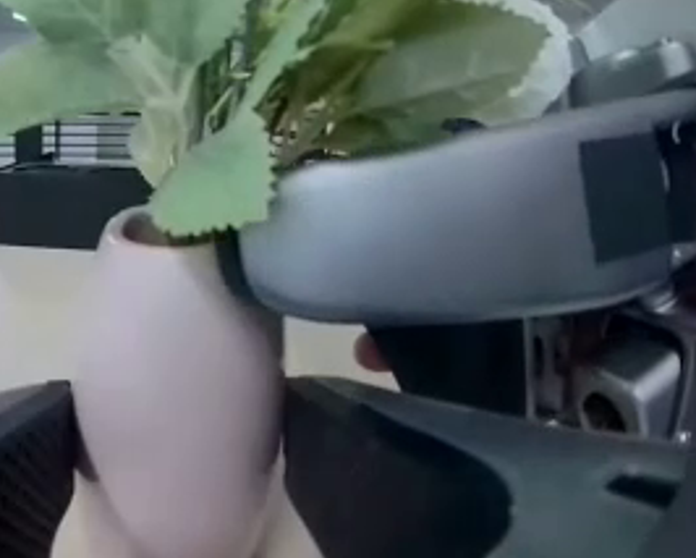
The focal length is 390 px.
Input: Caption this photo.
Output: A pale vase of green leaves between dark gripper fingers.
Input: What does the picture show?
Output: A smooth, pale pinkish vase holding leafy green stems sits between two dark gripper fingers, with a grey curved part and some metal hardware to the right.
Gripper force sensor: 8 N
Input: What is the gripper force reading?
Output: 8 N
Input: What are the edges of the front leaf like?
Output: jagged, saw-toothed
Input: distance from the vase at (179, 423) to the spot at pixel (438, 226) in inches? Leave out the unit.
Output: 2.5
